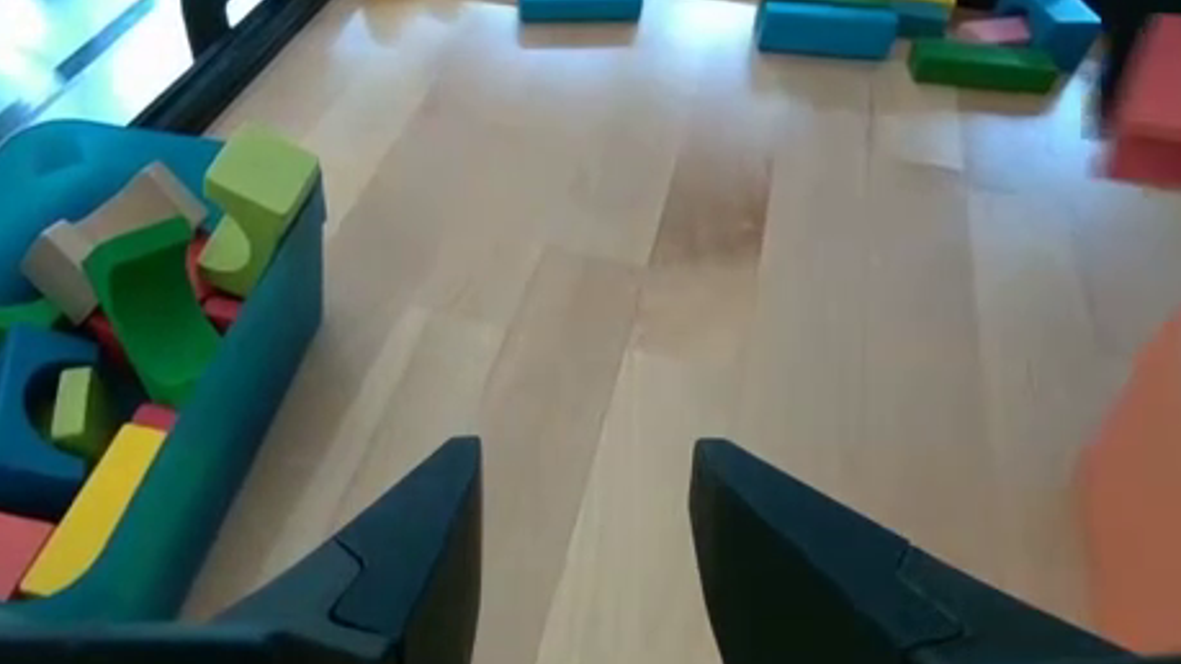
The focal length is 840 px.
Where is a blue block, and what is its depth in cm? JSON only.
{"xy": [801, 27], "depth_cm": 48.6}
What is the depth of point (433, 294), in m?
0.359
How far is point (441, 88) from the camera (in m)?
0.467
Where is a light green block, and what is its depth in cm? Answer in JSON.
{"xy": [81, 418], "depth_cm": 27.3}
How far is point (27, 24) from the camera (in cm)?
226.2
